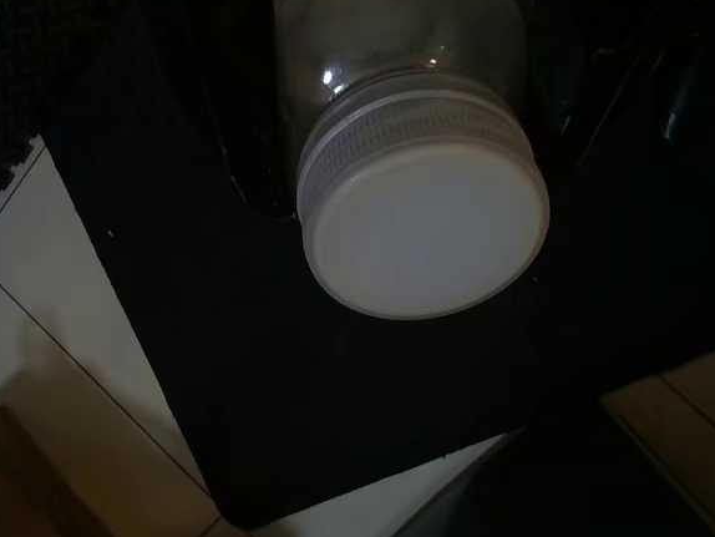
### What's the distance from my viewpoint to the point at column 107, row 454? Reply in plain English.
From the viewpoint of this photo, the point at column 107, row 454 is 31.1in away.

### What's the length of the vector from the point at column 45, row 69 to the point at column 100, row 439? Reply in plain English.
distance from the point at column 45, row 69 to the point at column 100, row 439 is roughly 22.4in

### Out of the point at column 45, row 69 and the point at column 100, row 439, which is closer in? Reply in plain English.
Of the point at column 100, row 439 and the point at column 45, row 69, the one nearer the lens is the point at column 45, row 69.

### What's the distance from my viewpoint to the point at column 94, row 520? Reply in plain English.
Measured from the camera, the point at column 94, row 520 is 31.3in away.

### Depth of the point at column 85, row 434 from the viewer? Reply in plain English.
Seen from the camera, the point at column 85, row 434 lies at a depth of 31.4in.

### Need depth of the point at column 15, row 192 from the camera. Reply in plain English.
The point at column 15, row 192 sits 30.4in from the camera.

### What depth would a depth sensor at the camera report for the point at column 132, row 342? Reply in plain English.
The image puts the point at column 132, row 342 at a depth of 30.0in.

